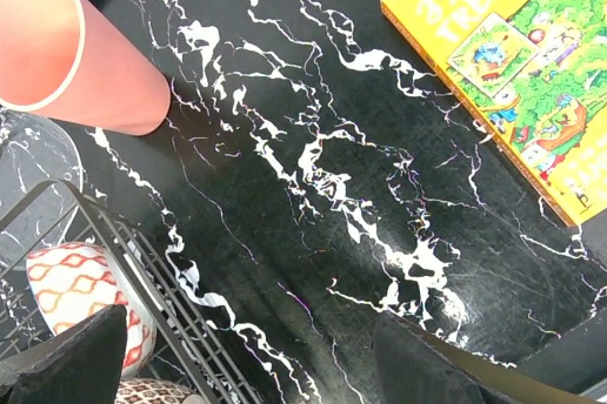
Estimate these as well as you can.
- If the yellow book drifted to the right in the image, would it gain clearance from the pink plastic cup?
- yes
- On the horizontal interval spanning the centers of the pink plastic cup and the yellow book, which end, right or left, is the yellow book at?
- right
